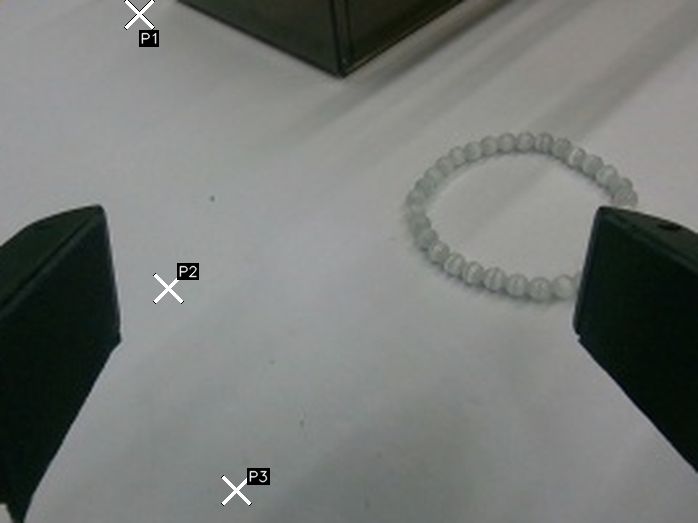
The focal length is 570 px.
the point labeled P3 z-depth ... 12.6 cm
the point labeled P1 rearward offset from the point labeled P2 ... 12.4 cm
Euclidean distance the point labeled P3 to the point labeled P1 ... 25.9 cm
